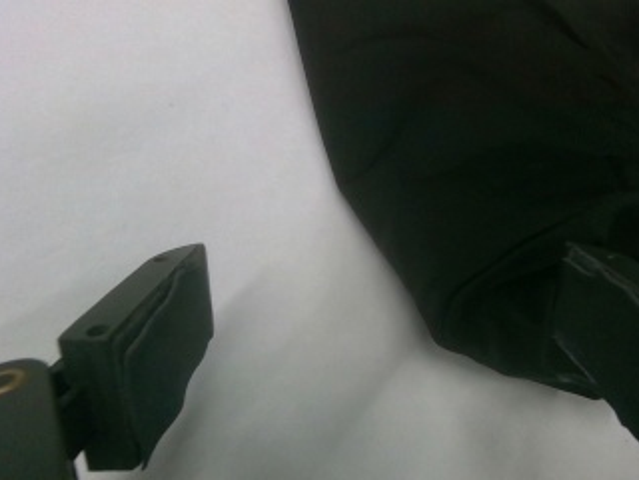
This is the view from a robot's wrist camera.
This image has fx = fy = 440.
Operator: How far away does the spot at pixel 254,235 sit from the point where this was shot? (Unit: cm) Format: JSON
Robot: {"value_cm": 13.6}
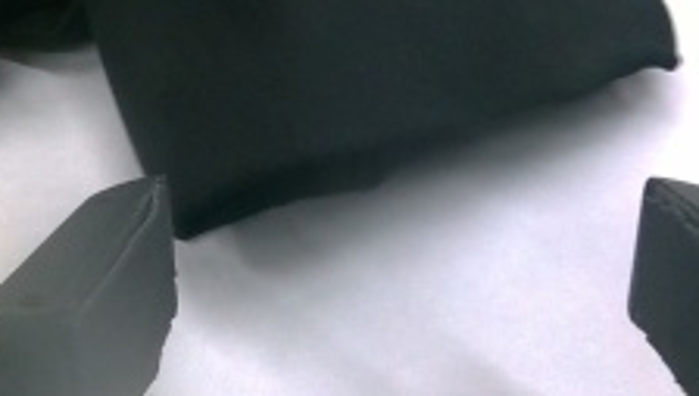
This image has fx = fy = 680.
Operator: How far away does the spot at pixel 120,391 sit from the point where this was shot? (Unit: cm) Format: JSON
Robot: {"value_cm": 7.6}
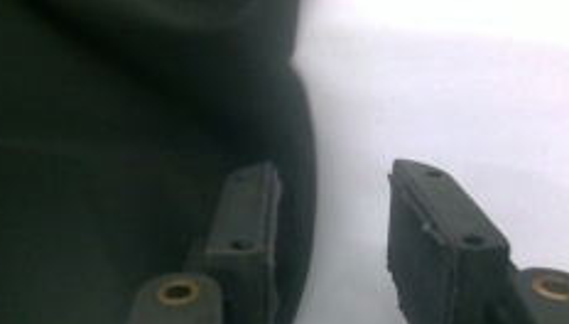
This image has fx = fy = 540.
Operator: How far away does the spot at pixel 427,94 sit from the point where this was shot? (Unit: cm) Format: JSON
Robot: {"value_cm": 14.7}
